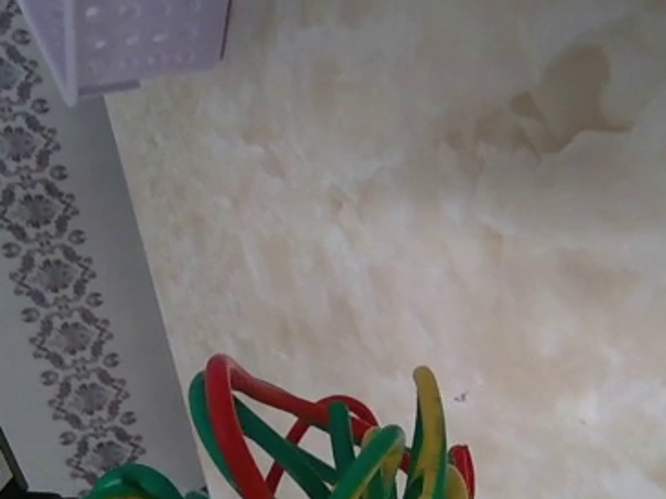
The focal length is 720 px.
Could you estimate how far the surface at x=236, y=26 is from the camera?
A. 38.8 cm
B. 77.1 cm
A.

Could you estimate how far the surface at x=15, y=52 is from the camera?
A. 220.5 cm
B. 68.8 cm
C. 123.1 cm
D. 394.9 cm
B.

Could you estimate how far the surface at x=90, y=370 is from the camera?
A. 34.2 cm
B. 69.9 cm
B.

